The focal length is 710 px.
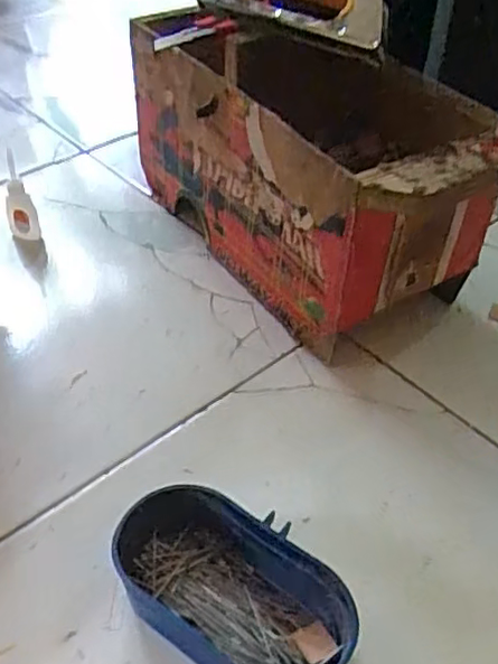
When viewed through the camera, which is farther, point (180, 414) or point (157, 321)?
point (157, 321)

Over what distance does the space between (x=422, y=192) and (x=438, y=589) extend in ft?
0.868

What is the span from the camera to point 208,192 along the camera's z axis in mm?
673

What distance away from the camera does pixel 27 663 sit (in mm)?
420

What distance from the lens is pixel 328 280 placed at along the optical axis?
1.815 feet

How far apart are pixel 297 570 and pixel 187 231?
40.2cm

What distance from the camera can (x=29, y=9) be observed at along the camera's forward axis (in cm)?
113.0

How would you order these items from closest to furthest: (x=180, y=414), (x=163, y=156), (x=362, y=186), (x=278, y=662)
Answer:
(x=278, y=662) < (x=362, y=186) < (x=180, y=414) < (x=163, y=156)

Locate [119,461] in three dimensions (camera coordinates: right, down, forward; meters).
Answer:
(-0.096, 0.096, 0.521)

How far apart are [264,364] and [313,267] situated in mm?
94

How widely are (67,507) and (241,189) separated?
11.85 inches

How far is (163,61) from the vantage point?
677 millimetres

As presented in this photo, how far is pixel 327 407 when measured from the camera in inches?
22.12

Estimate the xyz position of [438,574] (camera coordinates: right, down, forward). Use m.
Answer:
(0.128, 0.164, 0.468)

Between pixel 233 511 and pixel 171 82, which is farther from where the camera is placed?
pixel 171 82

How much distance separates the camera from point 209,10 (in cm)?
61.0

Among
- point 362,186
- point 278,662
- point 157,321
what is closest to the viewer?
point 278,662

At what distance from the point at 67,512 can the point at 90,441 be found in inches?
2.57

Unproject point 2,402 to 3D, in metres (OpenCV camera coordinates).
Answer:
(-0.199, 0.057, 0.571)

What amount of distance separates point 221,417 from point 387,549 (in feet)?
0.528

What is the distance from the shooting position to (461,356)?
611 mm

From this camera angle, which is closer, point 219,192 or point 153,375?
point 153,375

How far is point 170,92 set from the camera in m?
0.684
